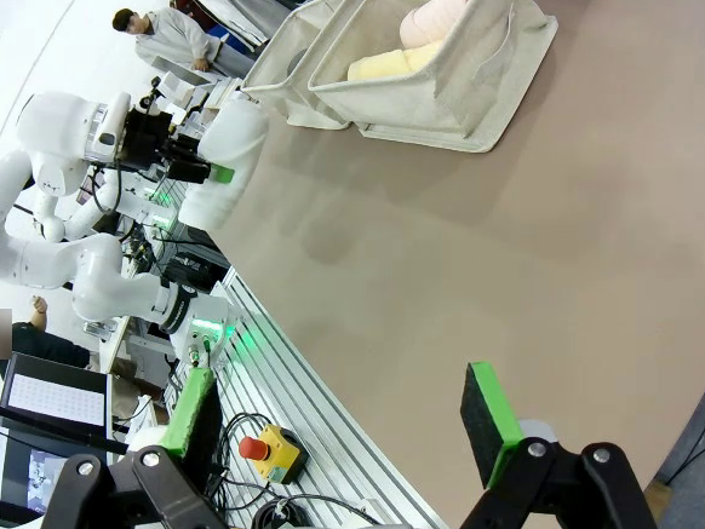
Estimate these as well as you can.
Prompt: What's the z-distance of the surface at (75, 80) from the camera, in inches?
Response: 133.2 inches

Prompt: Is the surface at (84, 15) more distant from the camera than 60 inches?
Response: Yes

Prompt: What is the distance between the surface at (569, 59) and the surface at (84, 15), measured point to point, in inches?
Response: 181.3 inches

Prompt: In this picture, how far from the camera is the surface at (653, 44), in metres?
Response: 0.333 metres

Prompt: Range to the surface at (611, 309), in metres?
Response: 0.300 metres

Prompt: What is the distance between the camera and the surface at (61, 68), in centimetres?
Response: 326.0 centimetres

